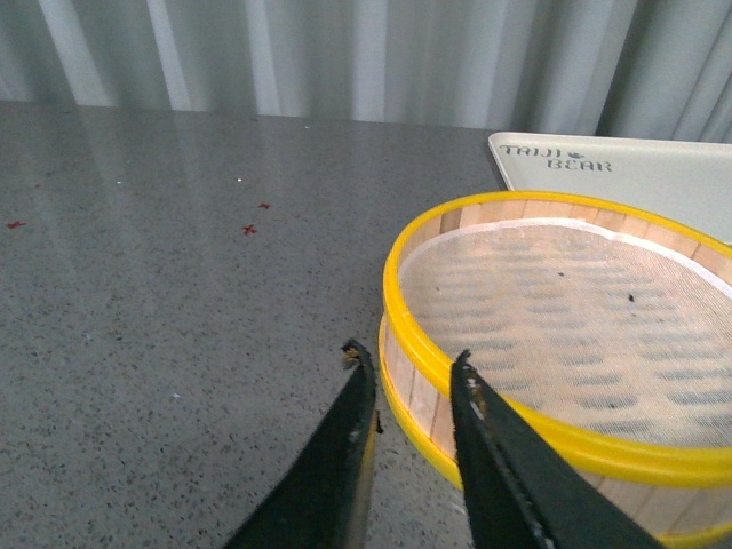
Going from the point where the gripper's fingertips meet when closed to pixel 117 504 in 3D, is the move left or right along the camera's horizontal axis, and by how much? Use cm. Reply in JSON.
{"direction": "left", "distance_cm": 11.9}

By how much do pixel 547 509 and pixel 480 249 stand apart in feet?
0.92

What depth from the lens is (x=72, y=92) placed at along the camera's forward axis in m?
0.70

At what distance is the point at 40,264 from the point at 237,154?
0.27m

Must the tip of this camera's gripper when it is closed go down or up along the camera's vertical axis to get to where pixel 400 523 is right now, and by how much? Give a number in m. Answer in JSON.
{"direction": "down", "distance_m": 0.084}

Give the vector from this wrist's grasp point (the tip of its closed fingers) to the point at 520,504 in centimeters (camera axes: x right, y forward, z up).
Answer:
(1.4, -3.6, -1.1)

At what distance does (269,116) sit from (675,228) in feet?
1.90

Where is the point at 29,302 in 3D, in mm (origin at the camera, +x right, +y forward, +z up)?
(-234, 314, -15)

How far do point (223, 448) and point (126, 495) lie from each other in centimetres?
4.5

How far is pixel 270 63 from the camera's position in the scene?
641 mm

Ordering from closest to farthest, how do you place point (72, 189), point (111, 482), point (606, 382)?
point (111, 482) < point (606, 382) < point (72, 189)

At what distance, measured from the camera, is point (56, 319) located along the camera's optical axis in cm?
30.0

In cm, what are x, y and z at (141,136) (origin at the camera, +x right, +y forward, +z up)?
(-30.3, 61.2, 19.5)

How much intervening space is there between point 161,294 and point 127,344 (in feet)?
0.17

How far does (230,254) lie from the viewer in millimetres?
373

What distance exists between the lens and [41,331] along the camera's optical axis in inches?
11.43

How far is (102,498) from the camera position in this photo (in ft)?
0.66

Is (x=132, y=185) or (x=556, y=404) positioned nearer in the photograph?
(x=556, y=404)

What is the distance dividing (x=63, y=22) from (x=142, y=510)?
2.348 feet

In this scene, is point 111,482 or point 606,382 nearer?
point 111,482

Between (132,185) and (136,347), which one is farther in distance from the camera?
(132,185)

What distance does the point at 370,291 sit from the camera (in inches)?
13.25

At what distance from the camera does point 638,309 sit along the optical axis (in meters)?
0.28

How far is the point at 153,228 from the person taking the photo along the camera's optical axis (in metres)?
0.41

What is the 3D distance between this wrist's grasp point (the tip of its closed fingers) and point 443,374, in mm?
91

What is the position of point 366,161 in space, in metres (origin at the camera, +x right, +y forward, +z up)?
(0.001, 0.555, 0.145)

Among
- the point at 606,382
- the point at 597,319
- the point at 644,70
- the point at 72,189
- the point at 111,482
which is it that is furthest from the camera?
the point at 644,70
